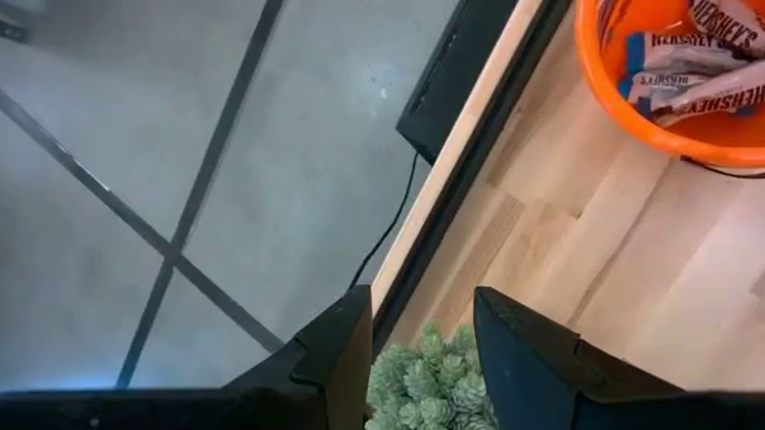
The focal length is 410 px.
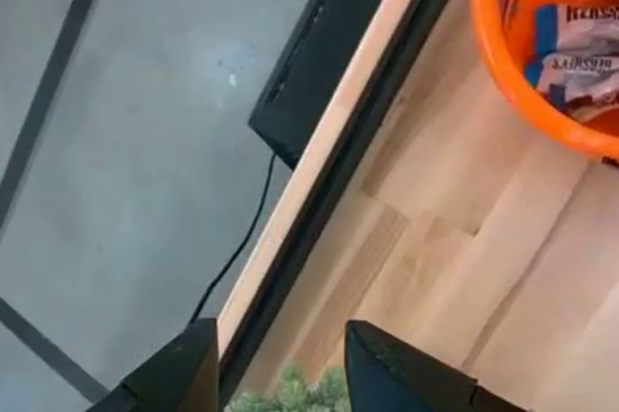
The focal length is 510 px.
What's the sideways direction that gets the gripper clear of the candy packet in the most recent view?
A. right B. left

B. left

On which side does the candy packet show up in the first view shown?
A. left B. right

B. right

